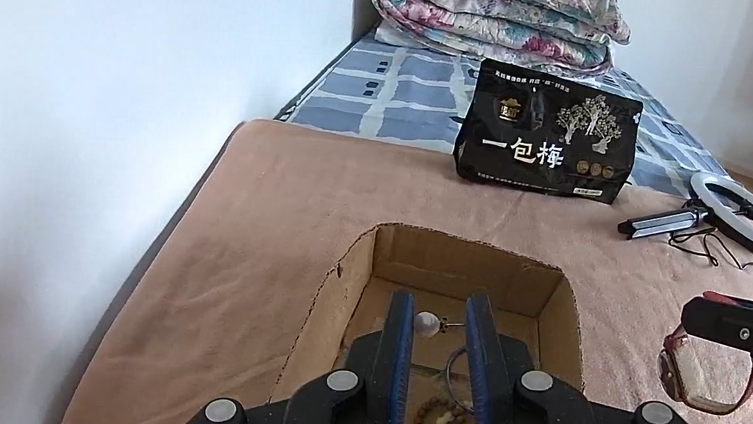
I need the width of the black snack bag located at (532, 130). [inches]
I'd estimate 5.7 inches.
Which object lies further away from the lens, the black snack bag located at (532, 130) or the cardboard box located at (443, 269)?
It's the black snack bag.
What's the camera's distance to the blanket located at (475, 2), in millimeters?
977 millimeters from the camera.
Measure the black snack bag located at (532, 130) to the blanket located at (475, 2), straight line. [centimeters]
Somewhere around 67.5 centimeters.
